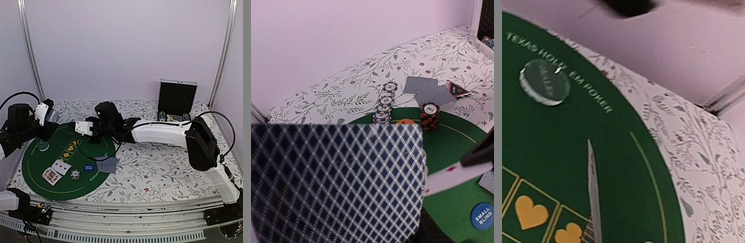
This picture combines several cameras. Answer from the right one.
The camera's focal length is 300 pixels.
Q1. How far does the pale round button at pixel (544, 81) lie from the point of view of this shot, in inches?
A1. Seen from the camera, the pale round button at pixel (544, 81) lies at a depth of 13.2 in.

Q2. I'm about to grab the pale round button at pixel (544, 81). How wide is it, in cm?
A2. Side to side, the width of the pale round button at pixel (544, 81) is about 6.0 cm.

